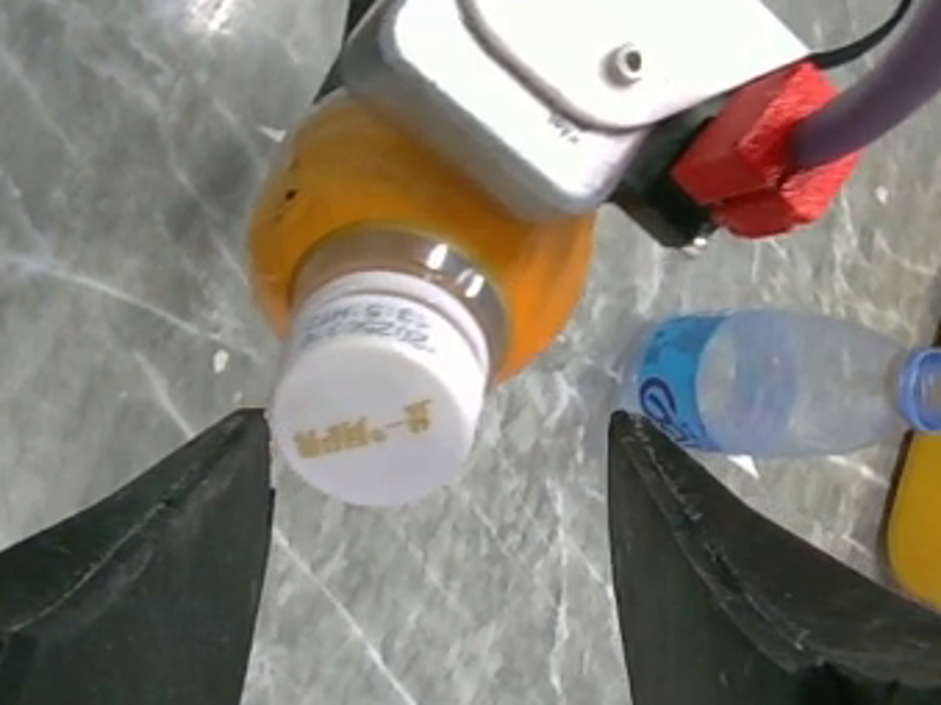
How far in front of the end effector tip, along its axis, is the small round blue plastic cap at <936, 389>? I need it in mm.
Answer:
153 mm.
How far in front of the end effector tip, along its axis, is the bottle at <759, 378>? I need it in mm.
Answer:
181 mm.
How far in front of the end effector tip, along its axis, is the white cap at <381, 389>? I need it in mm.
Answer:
6 mm.
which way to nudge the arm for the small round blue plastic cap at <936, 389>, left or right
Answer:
Right.
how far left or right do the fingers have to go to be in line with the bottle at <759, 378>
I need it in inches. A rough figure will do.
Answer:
Right 5 in.
